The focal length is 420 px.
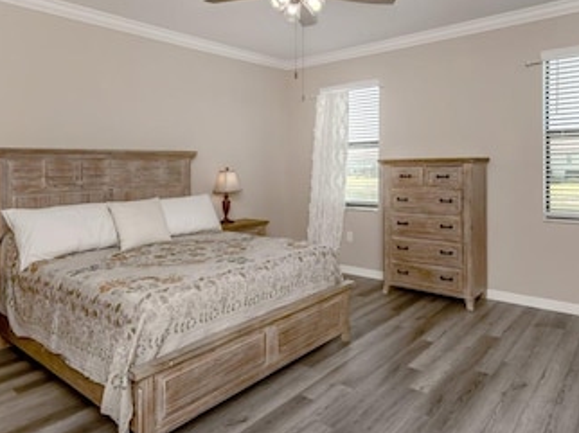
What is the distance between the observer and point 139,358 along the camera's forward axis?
7.29 ft

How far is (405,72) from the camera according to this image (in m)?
4.28

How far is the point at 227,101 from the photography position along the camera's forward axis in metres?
4.99

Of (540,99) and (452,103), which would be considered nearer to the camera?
(540,99)

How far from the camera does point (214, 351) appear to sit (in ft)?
8.03

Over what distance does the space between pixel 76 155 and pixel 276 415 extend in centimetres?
278

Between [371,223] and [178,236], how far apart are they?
211 centimetres

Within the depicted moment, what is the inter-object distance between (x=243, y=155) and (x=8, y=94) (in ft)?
7.38

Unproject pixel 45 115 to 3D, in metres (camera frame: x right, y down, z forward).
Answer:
(-1.90, -0.86, 3.87)

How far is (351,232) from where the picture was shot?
5.10 m

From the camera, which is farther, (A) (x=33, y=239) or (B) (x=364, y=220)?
(B) (x=364, y=220)

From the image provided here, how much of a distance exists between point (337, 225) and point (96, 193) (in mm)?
2457

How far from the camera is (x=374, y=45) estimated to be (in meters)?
4.46

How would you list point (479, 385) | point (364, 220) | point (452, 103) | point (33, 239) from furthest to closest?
point (364, 220)
point (452, 103)
point (33, 239)
point (479, 385)

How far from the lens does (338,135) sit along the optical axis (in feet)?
16.3

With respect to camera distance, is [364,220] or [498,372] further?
[364,220]

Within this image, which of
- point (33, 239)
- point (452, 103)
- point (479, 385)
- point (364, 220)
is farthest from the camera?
point (364, 220)

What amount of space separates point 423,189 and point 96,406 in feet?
9.43

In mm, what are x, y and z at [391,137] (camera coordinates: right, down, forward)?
(1176, -895, 4522)

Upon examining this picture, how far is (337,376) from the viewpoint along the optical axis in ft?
9.16

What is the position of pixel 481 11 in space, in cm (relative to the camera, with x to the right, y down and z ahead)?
(173, -184, 336)

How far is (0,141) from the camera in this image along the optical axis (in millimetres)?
3696

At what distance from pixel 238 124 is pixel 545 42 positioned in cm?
340
